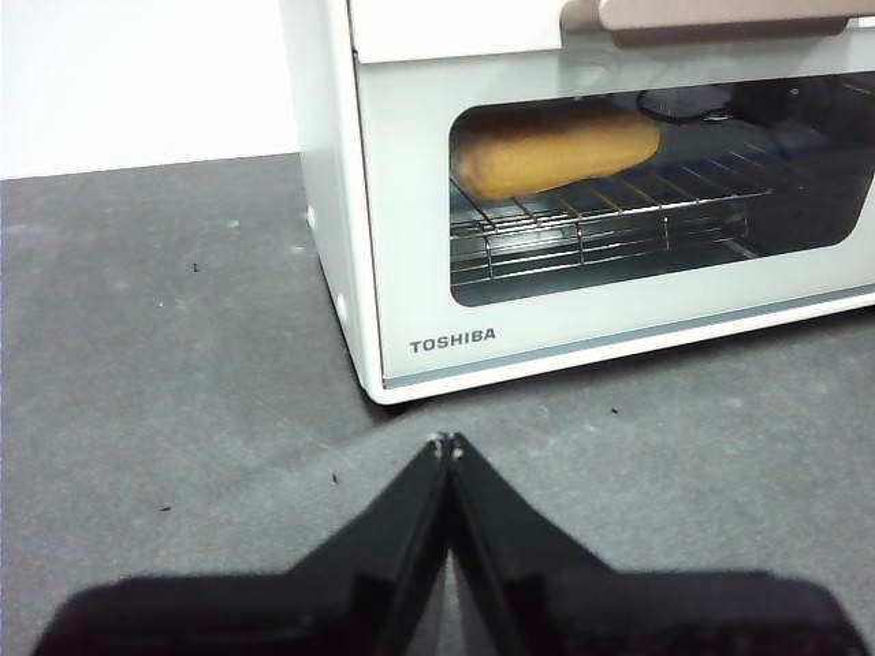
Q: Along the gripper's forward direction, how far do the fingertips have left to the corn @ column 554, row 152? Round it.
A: 7 in
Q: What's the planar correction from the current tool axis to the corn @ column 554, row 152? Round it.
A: 2 in to the right, 2 in up
